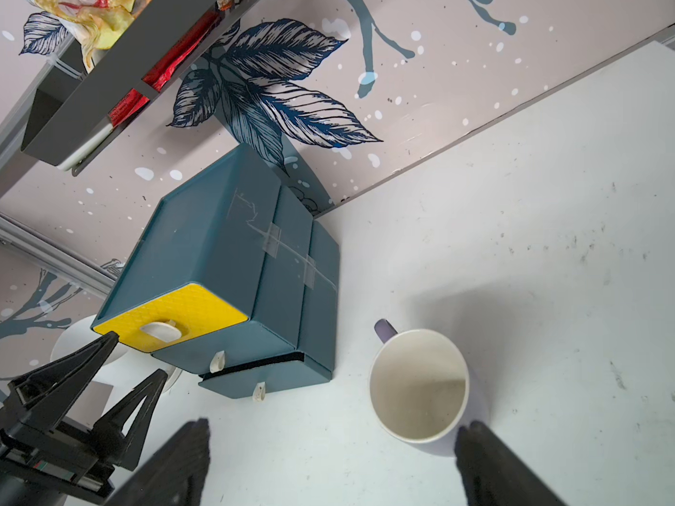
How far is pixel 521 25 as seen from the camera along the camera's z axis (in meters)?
0.47

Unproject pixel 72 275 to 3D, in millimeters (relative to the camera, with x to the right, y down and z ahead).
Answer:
(-644, 51, 764)

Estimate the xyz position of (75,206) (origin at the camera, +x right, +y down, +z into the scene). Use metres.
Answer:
(-0.564, -0.094, 0.676)

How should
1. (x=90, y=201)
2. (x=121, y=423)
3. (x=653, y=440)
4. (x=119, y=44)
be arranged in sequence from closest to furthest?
(x=653, y=440), (x=121, y=423), (x=119, y=44), (x=90, y=201)

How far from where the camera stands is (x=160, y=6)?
0.30 metres

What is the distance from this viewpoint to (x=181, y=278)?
295 millimetres

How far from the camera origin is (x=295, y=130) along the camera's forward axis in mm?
579

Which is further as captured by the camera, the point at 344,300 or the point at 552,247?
the point at 344,300

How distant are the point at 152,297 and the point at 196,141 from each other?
375 millimetres

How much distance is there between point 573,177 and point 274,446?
1.575 ft

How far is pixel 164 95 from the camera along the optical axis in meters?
0.54

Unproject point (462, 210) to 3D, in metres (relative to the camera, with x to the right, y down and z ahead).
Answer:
(0.174, -0.055, 0.453)

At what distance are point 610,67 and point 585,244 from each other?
0.28m

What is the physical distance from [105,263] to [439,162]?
2.678 ft

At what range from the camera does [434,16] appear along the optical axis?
469 millimetres

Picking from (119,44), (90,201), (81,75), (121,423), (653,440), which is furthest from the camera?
(90,201)

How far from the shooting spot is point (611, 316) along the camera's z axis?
297 mm

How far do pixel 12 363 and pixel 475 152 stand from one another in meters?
0.95

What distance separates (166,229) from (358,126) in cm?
35.8

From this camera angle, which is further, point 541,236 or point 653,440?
point 541,236

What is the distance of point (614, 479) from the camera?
24.2 cm

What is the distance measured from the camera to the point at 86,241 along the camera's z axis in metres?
0.75

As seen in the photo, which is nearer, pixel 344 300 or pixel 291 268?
pixel 291 268
